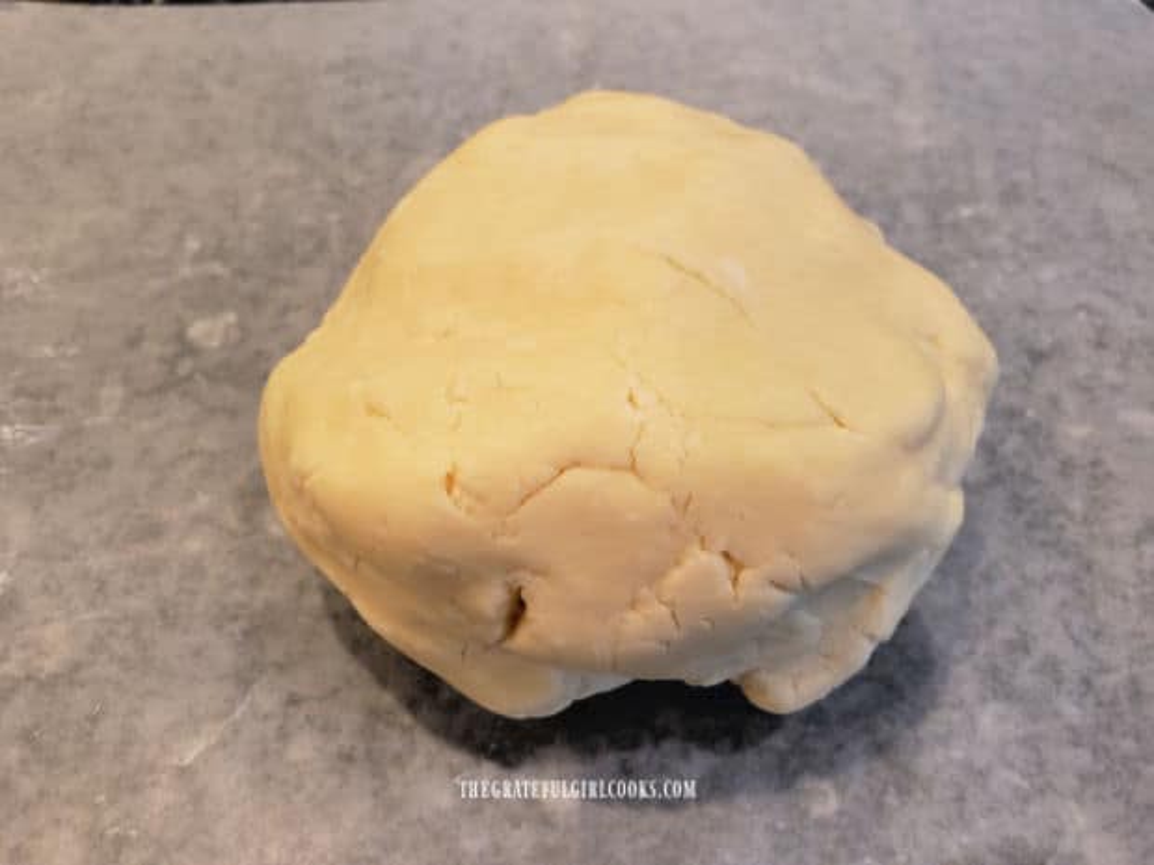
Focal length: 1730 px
the pale yellow dough near (x=630, y=417) width across (meters)	0.155
